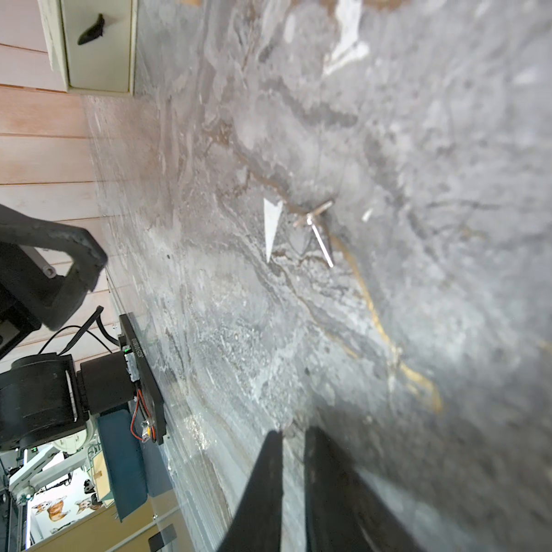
Query: Work out whether, in its camera frame, the gripper shifts up or down to point straight at the white triangular fleck seen at x=272, y=229.
Result: Up.
Query: How far ahead of the fingertips is the white triangular fleck seen at x=272, y=229, measured along the gripper's pointing direction?
Result: 0.029 m.
